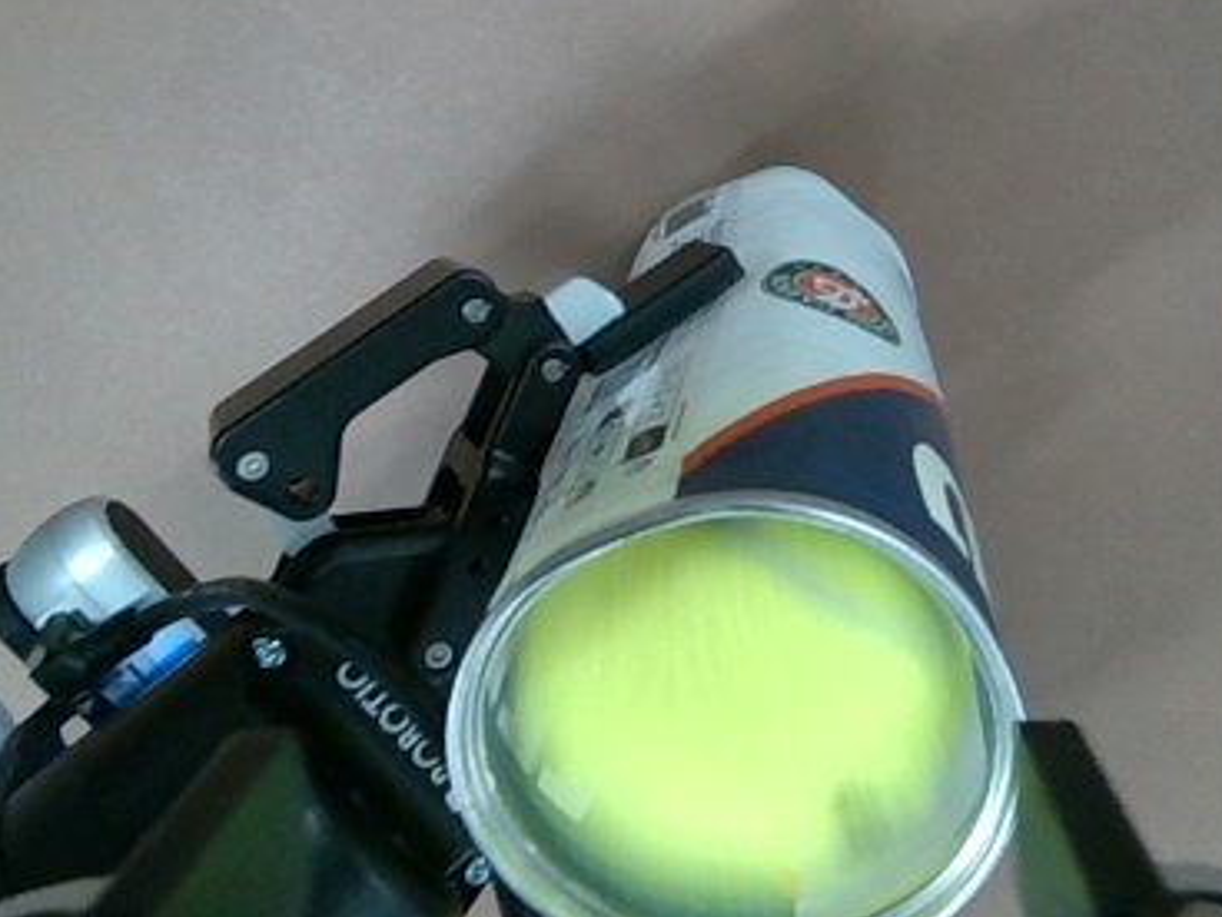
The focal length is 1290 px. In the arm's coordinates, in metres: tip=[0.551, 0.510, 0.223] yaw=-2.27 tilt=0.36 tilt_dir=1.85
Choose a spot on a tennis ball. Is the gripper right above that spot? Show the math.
Tennis ball: pixel (742, 729)
Spot straight below the gripper: (704, 629)
Gap right in the picture ≈ 0.006 m
Gap up in the picture ≈ -0.016 m
Picture right, in the arm's axes = (cos(yaw), sin(yaw)) = (cos(-2.27), sin(-2.27)) = (-0.644, -0.765)
Picture up, in the arm's axes = (-sin(yaw), cos(yaw)) = (0.765, -0.644)
Move = gap right * picture right + gap up * picture up = 0.006 * (-0.644, -0.765) + (-0.016) * (0.765, -0.644) = (-0.016, 0.006) m
Target = tip + move = (0.551, 0.510) + (-0.016, 0.006) = (0.535, 0.516) m
Length of the move = sqrt((-0.016)^2 + 0.006^2) = 0.017 m
Lined up (within 0.02 m)? 0.017 < 0.02, so yes
